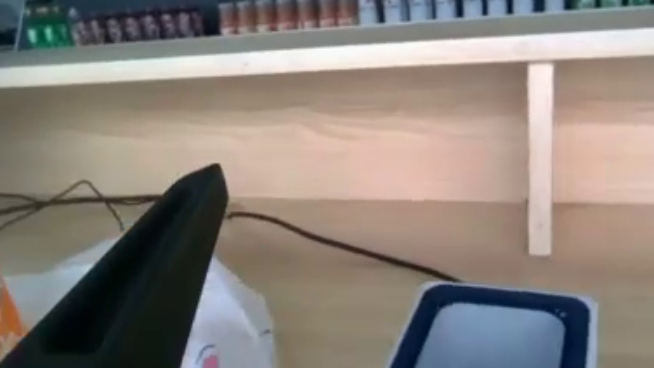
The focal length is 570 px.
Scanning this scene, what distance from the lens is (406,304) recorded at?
0.410 metres

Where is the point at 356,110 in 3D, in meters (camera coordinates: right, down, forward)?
(0.031, -0.071, 0.560)

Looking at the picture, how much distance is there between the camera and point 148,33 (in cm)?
222.6

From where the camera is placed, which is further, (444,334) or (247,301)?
(247,301)

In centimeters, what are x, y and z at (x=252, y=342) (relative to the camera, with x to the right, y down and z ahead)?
(-4.2, 9.3, 33.2)

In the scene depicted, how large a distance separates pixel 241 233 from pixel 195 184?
18.22 inches

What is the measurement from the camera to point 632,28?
0.366 metres

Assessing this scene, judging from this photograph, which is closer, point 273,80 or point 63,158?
point 273,80

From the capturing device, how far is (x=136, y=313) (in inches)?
3.29

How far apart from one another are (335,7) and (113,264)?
195.0 cm

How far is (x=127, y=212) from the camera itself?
664mm

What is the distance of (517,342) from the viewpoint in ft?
0.860

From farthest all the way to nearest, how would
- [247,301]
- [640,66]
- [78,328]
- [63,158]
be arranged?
1. [63,158]
2. [640,66]
3. [247,301]
4. [78,328]

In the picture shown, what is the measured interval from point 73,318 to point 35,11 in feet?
8.249

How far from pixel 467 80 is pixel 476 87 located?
0.010 meters

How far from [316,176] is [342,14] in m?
1.428

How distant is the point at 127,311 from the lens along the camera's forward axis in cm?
8.4

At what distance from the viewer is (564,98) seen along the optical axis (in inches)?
18.96

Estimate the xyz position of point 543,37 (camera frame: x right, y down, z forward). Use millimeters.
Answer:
(154, -104, 387)

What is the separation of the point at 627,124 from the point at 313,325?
1.048ft

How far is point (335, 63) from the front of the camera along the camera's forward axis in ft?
1.488

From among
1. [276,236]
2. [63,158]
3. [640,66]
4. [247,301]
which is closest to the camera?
[247,301]

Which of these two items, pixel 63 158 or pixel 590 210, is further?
pixel 63 158
